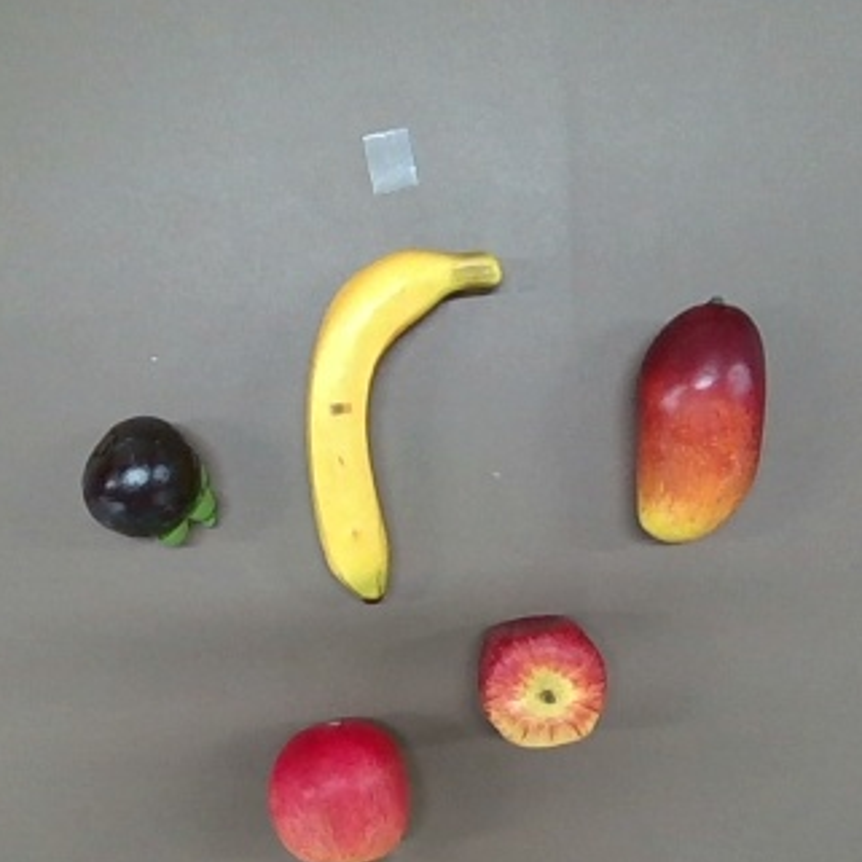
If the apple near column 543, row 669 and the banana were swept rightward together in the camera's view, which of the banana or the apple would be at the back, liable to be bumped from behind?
the banana

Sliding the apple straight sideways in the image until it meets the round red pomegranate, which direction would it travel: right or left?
left

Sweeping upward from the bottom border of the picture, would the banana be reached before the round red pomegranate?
no

